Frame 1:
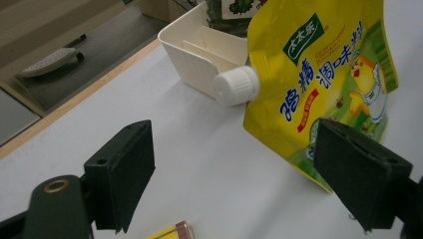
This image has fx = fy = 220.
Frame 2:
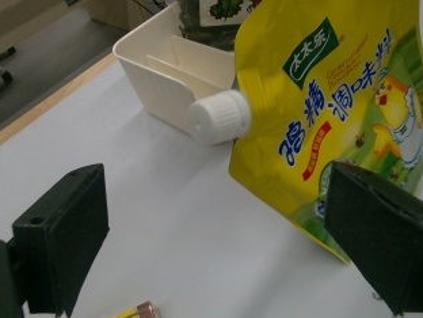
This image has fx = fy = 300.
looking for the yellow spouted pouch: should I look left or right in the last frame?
right
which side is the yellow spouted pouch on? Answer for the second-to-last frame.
right
